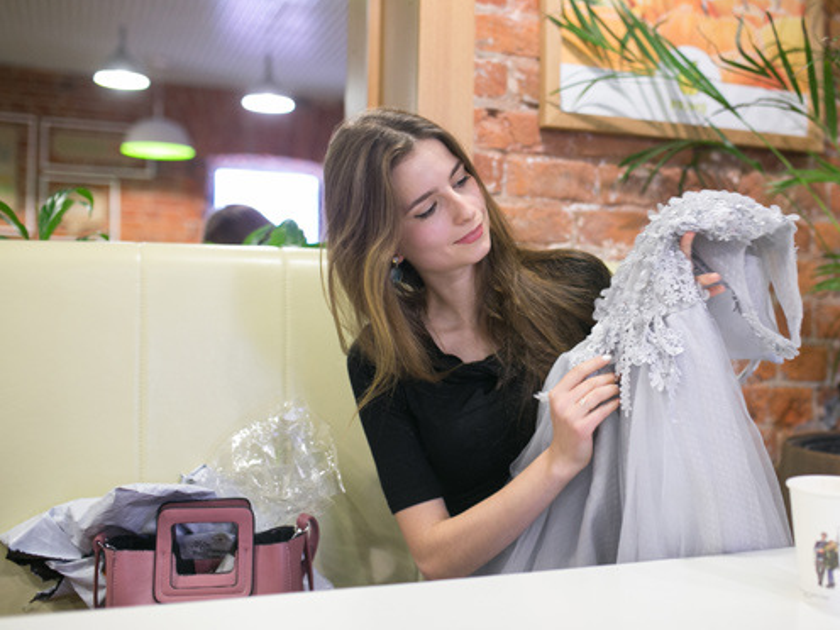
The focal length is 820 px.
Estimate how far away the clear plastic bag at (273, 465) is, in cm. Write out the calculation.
Opposite edges: (218, 497), (313, 414)
True size ≈ 22.3 cm
Apparent size = √((313 - 218)² + (497 - 414)²) = 126 px
Depth = focal length · true size / apparent size = 820 · 22.3 / 126 = 145.1 cm
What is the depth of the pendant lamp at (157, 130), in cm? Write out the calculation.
Opposite edges: (119, 148), (195, 148)
True size ≈ 34.0 cm
Apparent size = 195 - 119 = 76 px
Depth = focal length · true size / apparent size = 820 · 34.0 / 76 = 366.8 cm
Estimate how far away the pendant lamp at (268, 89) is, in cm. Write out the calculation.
Opposite edges: (268, 53), (268, 115)
True size ≈ 32.7 cm
Apparent size = 115 - 53 = 62 px
Depth = focal length · true size / apparent size = 820 · 32.7 / 62 = 432.5 cm
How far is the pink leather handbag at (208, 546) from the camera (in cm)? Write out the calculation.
Opposite edges: (94, 559), (319, 540)
True size ≈ 32.5 cm
Apparent size = √((319 - 94)² + (559 - 540)²) = 226 px
Depth = focal length · true size / apparent size = 820 · 32.5 / 226 = 117.9 cm
